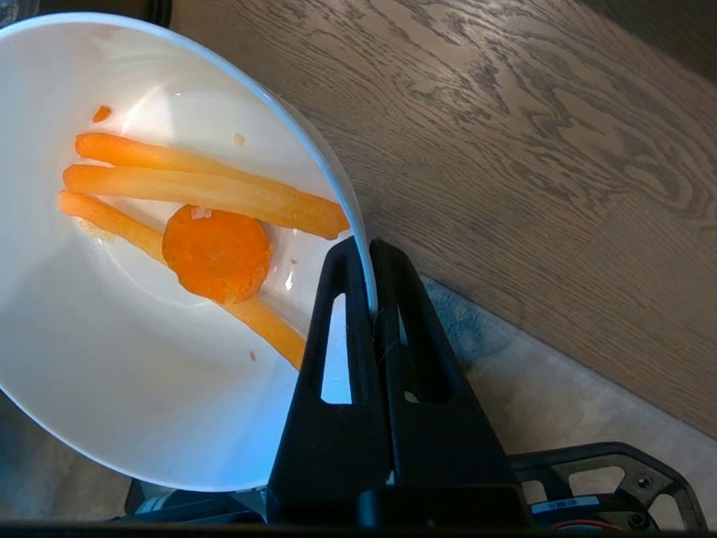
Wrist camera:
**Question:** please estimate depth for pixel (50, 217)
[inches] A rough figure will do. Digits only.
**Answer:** 5

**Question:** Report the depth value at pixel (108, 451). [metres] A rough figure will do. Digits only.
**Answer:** 0.13

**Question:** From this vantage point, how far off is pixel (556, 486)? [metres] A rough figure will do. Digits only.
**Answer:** 0.34

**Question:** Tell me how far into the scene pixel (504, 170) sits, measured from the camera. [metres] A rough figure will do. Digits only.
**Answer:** 0.72

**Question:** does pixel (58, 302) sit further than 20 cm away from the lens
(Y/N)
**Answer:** N.

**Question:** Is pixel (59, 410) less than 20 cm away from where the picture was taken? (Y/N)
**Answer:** Y.

